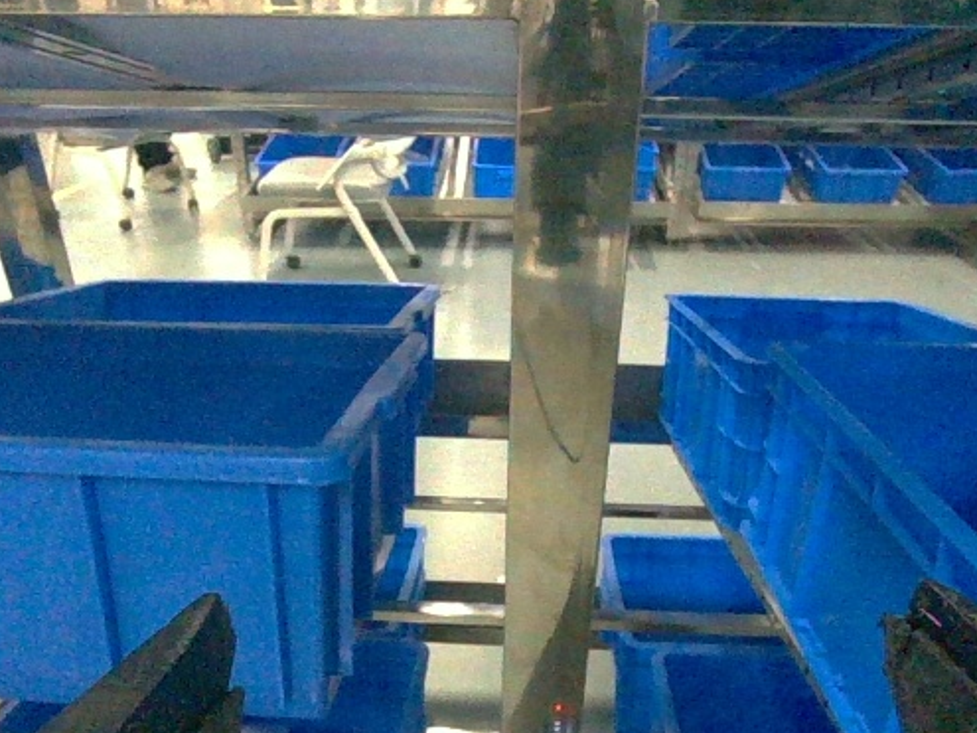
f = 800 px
<question>By how much should the gripper move forward to bring its tips level with the blue tray seen at 58,483 in centimeters?</question>
<answer>26.8cm</answer>
